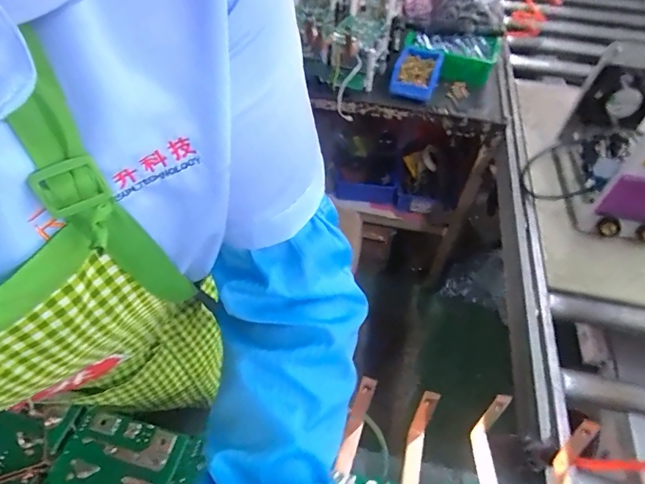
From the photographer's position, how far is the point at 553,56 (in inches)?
52.68

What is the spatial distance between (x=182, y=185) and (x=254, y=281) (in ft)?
0.273

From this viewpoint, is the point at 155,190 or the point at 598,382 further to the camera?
the point at 598,382

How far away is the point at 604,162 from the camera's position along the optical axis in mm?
846

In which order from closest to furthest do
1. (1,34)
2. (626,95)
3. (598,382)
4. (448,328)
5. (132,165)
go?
(1,34) → (132,165) → (598,382) → (626,95) → (448,328)

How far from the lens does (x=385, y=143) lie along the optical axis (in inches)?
49.29

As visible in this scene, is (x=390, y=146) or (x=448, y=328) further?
(x=448, y=328)

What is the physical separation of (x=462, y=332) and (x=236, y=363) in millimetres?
1290

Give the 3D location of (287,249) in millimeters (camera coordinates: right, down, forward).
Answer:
(-23, 5, 276)

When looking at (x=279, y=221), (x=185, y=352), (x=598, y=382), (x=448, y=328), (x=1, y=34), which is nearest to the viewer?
(x=1, y=34)

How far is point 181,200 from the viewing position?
0.227 m

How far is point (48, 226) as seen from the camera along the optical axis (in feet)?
0.635

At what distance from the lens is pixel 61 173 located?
0.181m

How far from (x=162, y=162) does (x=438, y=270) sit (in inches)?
53.48

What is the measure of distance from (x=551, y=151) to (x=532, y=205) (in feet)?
0.648

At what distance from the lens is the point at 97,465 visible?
0.402 m

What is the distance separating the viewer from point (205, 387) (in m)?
0.515

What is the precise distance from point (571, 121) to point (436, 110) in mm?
298

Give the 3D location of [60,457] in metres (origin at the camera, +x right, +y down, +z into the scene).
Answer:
(-0.252, 0.207, 0.403)

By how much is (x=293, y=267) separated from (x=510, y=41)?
1.374 meters

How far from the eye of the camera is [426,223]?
134.1 cm

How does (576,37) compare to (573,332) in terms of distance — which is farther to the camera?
(576,37)

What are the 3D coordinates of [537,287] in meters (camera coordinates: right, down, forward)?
(0.375, 0.079, 0.729)
